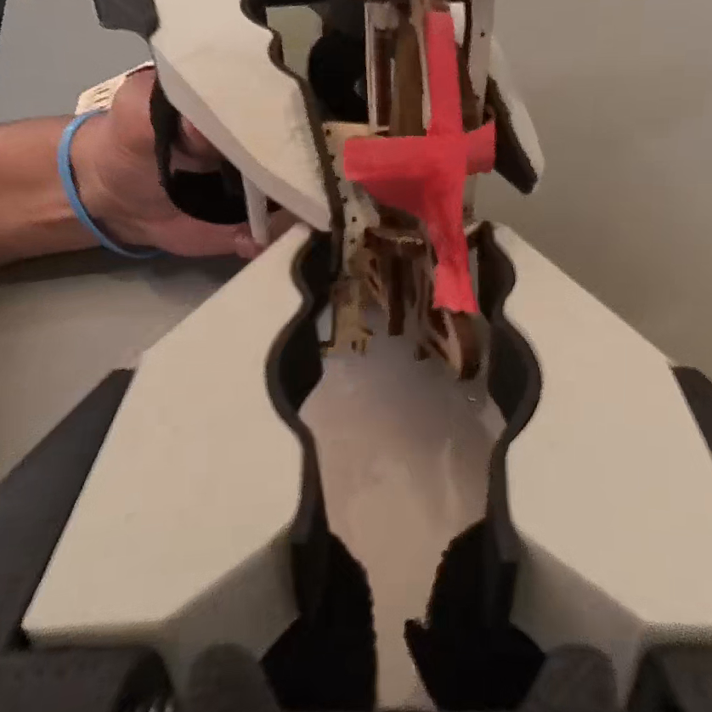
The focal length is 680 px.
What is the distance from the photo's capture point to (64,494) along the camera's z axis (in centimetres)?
8.0

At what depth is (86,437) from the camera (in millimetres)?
87

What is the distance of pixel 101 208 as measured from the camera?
288 millimetres

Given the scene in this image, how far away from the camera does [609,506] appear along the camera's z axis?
0.07 metres

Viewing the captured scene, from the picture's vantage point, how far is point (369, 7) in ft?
0.39

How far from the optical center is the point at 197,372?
0.313ft

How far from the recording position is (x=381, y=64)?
0.12 meters
